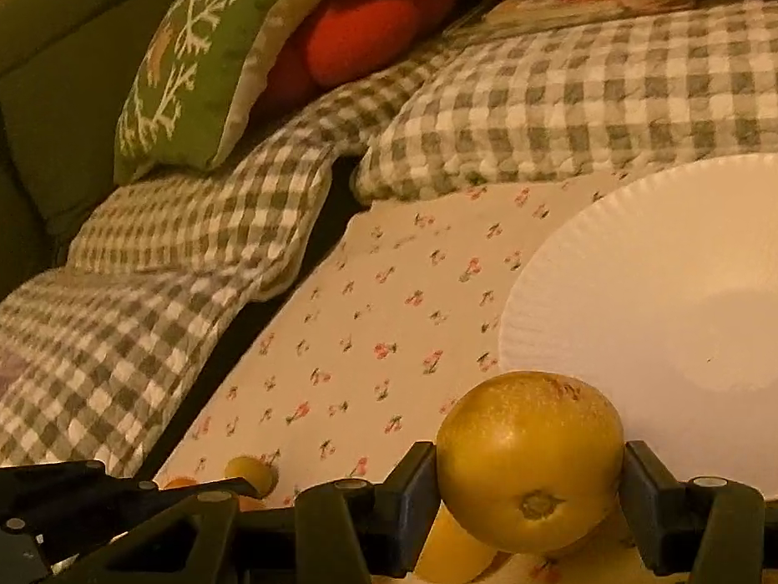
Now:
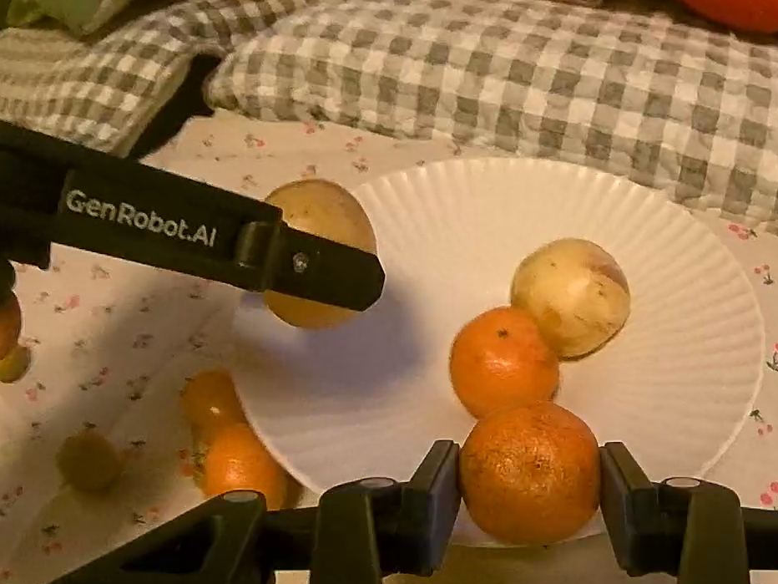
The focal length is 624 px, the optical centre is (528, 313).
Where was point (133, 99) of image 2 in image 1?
[292, 213]
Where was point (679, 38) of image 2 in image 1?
[777, 14]
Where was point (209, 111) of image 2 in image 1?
[364, 206]
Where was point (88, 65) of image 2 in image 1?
[229, 196]
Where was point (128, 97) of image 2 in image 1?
[285, 213]
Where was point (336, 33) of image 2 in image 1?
[469, 101]
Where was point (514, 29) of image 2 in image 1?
[631, 50]
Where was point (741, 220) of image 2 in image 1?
out of view
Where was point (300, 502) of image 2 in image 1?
hidden
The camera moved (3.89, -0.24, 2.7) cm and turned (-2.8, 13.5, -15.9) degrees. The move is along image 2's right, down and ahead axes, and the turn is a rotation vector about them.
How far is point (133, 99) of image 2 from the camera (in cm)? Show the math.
Match in image 1: (292, 213)
Lens distortion: too large to triangulate
Estimated depth ≈ 37.6 cm
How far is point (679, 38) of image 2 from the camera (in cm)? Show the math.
Match in image 1: (777, 14)
Lens distortion: too large to triangulate
Estimated depth ≈ 40.4 cm
